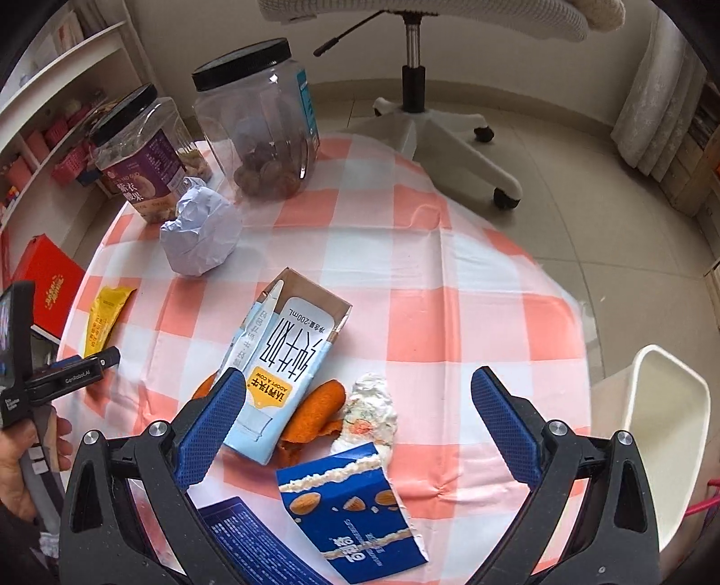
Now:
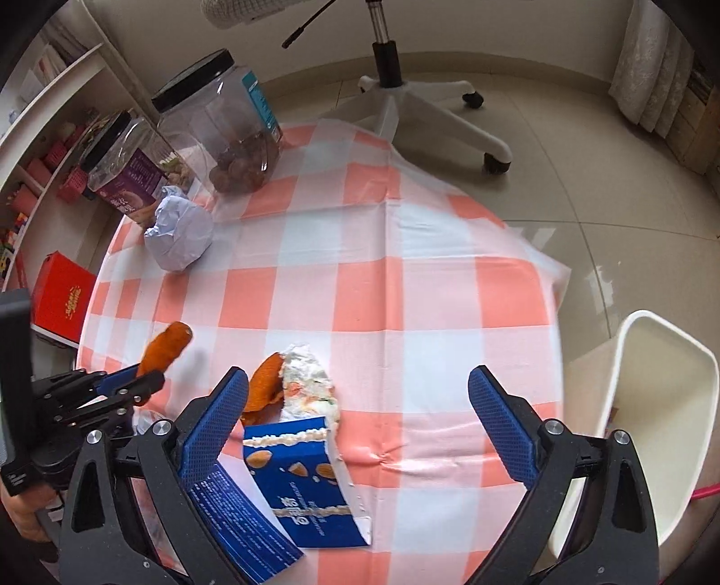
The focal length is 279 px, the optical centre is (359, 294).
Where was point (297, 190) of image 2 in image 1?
[339, 205]
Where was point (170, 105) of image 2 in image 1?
[213, 86]
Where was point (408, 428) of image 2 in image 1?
[464, 458]
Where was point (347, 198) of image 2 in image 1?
[397, 221]
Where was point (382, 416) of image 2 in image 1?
[442, 448]
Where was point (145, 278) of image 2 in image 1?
[147, 279]
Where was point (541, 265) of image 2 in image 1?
[570, 303]
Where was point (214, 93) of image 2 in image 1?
[267, 83]
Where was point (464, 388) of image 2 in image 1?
hidden
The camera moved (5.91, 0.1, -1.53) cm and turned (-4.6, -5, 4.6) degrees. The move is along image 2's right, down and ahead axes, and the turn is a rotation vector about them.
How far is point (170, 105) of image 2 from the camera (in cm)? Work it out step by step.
In image 1: (213, 86)
Lens distortion: too large to triangulate
Depth ≈ 17.0 cm
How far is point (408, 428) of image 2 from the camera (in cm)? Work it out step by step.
In image 1: (464, 458)
Lens distortion: too large to triangulate
Depth ≈ 16.8 cm
